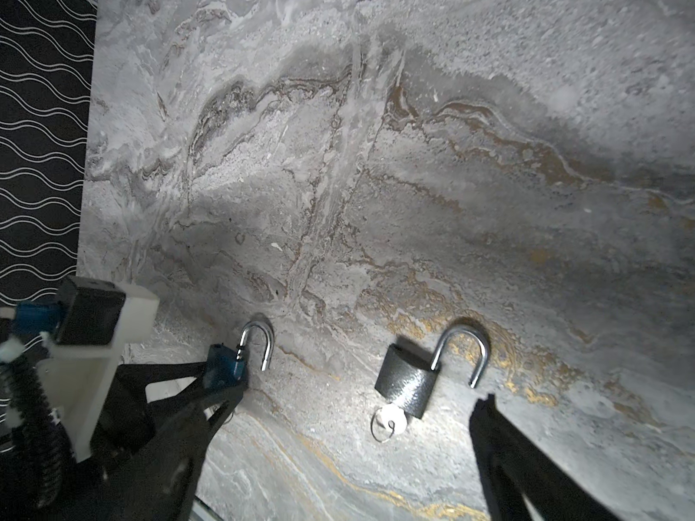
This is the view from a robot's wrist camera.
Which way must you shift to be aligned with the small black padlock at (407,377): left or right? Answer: Right
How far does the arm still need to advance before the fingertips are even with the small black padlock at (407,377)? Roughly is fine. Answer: Roughly 6 cm
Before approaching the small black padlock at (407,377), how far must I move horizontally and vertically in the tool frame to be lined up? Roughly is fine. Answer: Right by 4 cm and down by 5 cm
